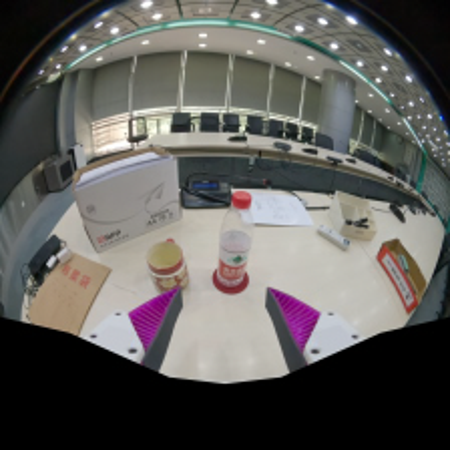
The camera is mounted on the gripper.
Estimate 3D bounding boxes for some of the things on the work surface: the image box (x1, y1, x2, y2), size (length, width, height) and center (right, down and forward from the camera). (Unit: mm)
1. ceramic mug: [147, 239, 189, 293], [84, 75, 95], [-127, 104, 366] mm

